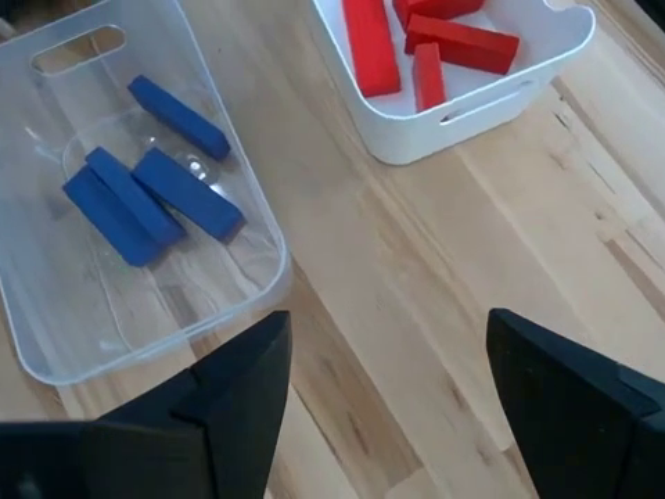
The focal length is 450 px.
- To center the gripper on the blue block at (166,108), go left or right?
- The blue block at (166,108)? left.
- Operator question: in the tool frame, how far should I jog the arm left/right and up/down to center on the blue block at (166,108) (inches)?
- The gripper should go 5.4 in to the left and 1.5 in up.
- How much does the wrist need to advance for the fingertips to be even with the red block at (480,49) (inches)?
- 9.4 in from the fingertips.
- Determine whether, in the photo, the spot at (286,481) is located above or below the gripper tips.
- In the photo, the spot at (286,481) is below the gripper tips.
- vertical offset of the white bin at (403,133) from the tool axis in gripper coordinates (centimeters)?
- The up/down move of the end effector in its own frame that lines it up with the white bin at (403,133) is 2.8 cm up.
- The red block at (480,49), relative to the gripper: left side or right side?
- Right.
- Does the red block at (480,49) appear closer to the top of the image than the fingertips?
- Yes.
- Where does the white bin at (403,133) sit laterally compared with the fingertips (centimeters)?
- Best guess: 1.8 cm to the right.
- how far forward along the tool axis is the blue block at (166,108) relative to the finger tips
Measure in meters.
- About 0.221 m, forward only.
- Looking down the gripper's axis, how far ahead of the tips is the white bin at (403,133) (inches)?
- About 6.6 in.
